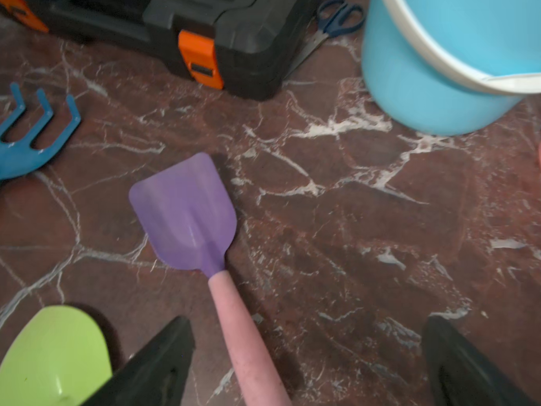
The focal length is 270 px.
**Question:** The scissors at 338,20 doesn't move. Which way, right or left, does the green shovel at 50,359 need to travel in the image to reach it?
**Answer:** right

**Question:** Determine whether the gripper lies to the right or left of the purple scoop at 185,212 in image coordinates.
**Answer:** right

**Question:** From the camera's point of view, does the purple scoop at 185,212 need to move closer or farther to get to the scissors at 338,20?
**Answer:** farther

